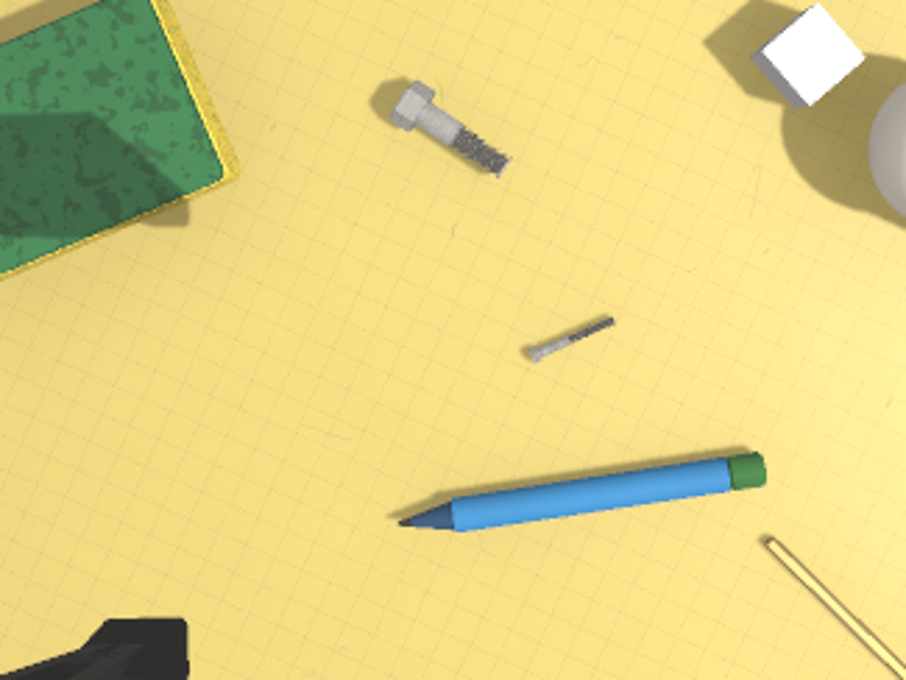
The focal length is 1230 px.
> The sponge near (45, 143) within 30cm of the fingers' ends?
Yes
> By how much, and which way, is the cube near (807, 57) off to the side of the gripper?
Right: 7.4cm
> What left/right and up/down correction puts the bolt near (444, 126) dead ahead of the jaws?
Left: 2.8cm and up: 7.1cm
